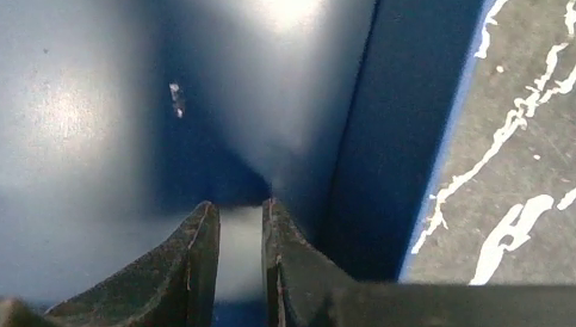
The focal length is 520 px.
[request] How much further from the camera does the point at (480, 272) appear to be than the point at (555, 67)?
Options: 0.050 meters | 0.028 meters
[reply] 0.028 meters
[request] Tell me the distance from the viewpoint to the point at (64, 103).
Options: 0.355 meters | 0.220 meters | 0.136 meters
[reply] 0.136 meters
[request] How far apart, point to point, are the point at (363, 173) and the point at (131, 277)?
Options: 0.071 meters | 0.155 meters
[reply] 0.071 meters
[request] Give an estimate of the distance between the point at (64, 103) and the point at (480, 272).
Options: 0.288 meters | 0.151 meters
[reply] 0.151 meters
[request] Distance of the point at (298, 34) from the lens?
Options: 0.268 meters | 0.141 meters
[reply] 0.141 meters
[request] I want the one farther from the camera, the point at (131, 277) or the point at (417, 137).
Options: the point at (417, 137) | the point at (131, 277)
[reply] the point at (417, 137)
